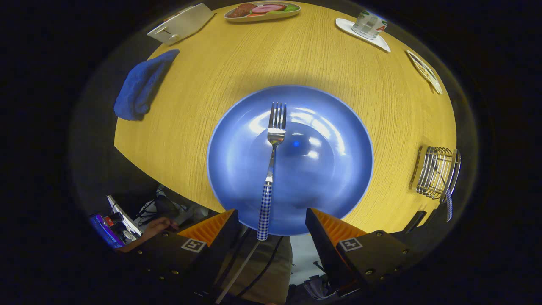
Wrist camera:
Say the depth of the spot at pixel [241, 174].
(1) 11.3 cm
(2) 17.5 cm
2

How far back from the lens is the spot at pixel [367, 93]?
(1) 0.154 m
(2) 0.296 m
1

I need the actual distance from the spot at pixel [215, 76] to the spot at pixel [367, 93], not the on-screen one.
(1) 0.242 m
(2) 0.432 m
1

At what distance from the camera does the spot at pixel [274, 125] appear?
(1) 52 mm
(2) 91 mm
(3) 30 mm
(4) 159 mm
4

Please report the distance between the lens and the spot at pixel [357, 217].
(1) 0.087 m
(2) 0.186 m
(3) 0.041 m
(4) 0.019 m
2

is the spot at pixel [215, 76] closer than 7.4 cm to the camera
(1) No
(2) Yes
1

